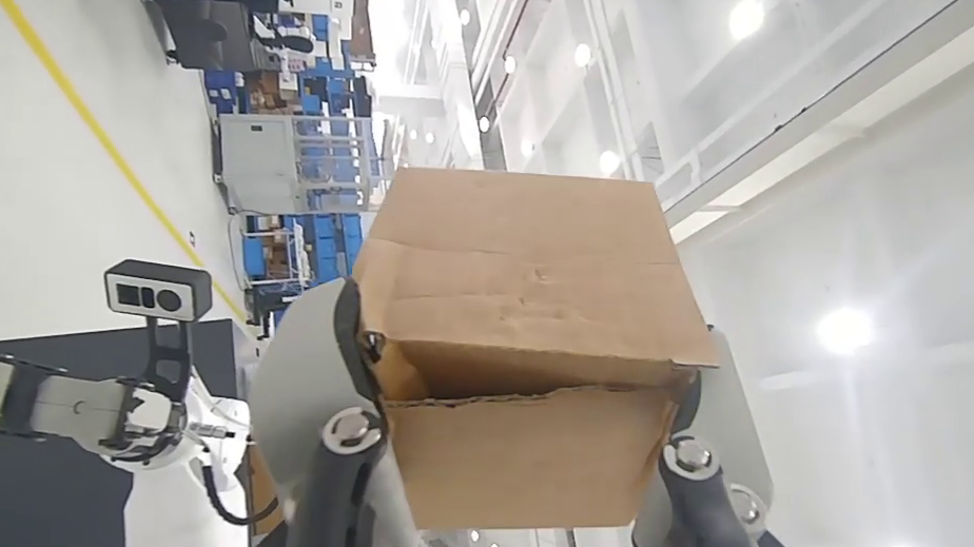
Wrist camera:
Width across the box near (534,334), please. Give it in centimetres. Best guess: 7.3 centimetres.
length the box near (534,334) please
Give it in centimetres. It's about 10.7 centimetres long.
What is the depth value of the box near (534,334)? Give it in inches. About 4.1 inches from the camera.
